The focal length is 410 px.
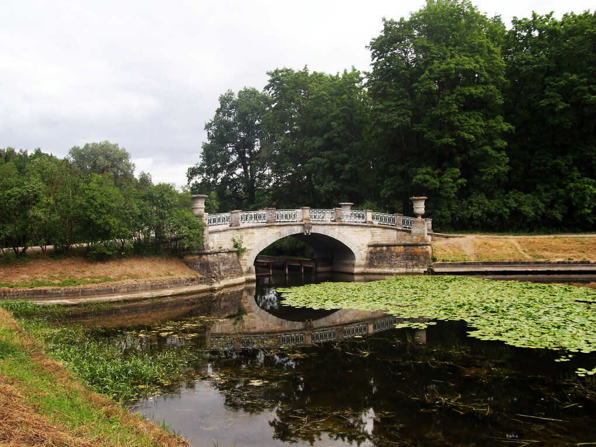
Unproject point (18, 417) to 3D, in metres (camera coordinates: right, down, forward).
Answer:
(-2.68, 1.86, 3.87)

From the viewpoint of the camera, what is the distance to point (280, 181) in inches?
1322

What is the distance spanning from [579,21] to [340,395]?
95.0 feet

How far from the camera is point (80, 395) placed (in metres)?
5.44

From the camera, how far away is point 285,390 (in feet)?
22.1

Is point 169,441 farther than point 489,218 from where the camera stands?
No

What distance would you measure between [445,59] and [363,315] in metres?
19.1

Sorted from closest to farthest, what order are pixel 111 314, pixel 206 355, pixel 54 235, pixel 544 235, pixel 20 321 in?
pixel 206 355 → pixel 20 321 → pixel 111 314 → pixel 54 235 → pixel 544 235

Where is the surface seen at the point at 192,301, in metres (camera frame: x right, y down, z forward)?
(-4.07, 2.99, 15.69)

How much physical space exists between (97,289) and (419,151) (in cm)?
2124

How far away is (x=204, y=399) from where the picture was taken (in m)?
6.45

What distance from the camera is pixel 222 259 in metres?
19.1

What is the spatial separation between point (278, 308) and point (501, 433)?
9359 mm

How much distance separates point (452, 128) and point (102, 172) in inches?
1163

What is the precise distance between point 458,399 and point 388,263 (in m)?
16.2

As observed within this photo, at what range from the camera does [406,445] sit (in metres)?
5.07

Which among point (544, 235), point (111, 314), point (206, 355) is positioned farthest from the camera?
point (544, 235)

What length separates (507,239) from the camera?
23602mm

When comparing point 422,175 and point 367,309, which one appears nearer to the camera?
point 367,309

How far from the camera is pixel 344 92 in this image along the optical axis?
98.3ft

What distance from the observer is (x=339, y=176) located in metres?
30.1

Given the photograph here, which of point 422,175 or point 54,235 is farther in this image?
point 422,175

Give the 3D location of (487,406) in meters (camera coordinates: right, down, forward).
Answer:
(2.76, 2.67, 6.02)
